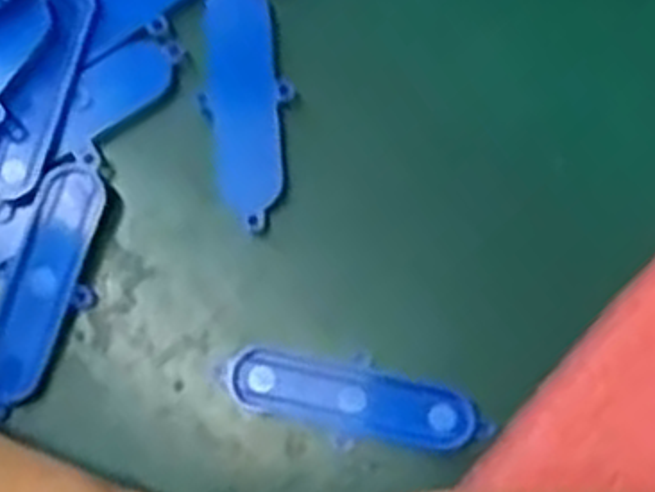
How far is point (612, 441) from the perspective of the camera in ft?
0.857

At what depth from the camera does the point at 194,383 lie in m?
0.282

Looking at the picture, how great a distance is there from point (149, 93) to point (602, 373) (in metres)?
0.117

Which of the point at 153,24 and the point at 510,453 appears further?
the point at 153,24

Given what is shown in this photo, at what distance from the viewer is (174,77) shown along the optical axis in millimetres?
290

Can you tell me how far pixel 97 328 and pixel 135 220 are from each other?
1.01 inches

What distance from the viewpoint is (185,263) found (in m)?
0.287

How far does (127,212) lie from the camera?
0.960 ft

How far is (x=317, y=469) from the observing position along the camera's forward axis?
10.82 inches

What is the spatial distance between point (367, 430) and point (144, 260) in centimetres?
6.3

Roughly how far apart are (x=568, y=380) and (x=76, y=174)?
11.6 cm

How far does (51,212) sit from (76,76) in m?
0.032

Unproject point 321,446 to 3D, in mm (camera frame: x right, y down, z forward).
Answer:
(-1, 43, 275)

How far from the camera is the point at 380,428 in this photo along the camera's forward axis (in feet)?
0.900

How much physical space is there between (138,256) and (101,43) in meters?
0.049

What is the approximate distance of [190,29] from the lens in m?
0.291

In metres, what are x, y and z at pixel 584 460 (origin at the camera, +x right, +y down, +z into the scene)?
(0.052, 0.044, 0.261)

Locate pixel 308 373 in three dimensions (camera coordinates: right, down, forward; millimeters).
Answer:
(-4, 27, 277)

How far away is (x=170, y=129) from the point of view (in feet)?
0.957

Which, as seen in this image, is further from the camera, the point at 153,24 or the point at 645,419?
the point at 153,24
